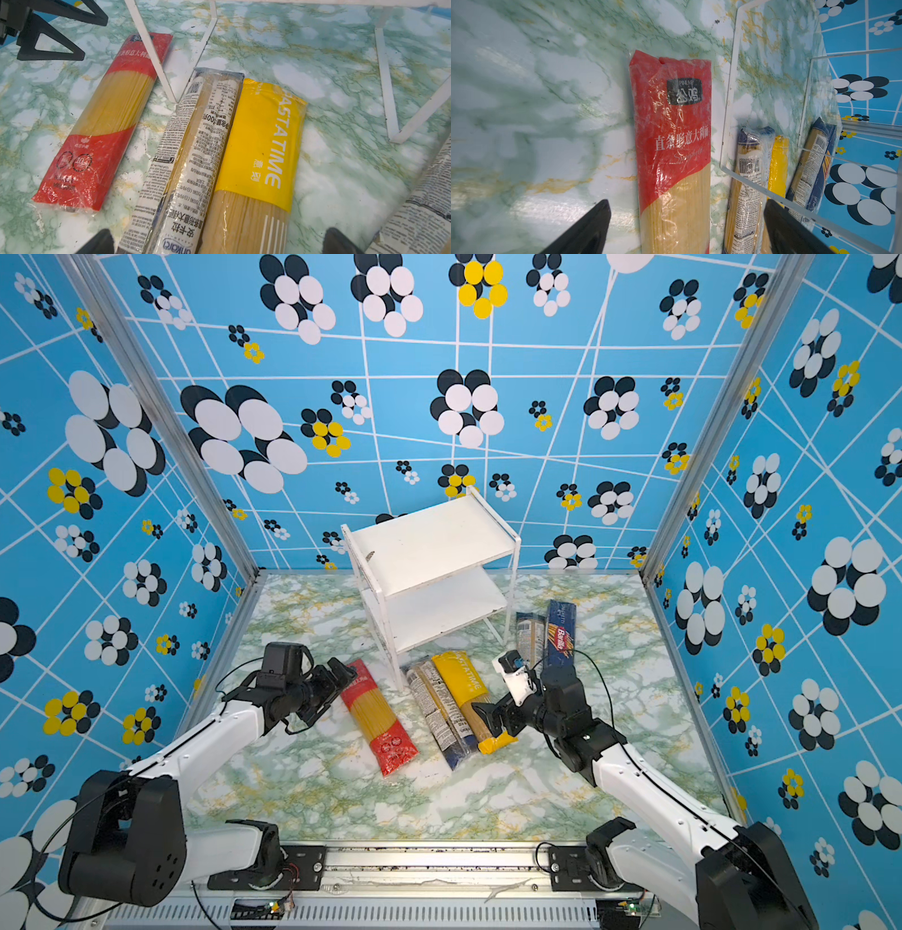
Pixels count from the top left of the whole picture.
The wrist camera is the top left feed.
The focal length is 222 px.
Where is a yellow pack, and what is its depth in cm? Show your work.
Pixel: (261, 153)
Opposite edges: (230, 134), (298, 152)
Span in pixels = √((298 - 230)² + (152 - 134)²) = 70 px
Actual span ≈ 7.7 cm
Distance from the camera = focal length × actual span / span in pixels = 222 × 7.7 / 70 = 24.4 cm
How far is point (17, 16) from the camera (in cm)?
24.0
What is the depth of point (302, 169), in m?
0.254
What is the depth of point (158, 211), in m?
0.215
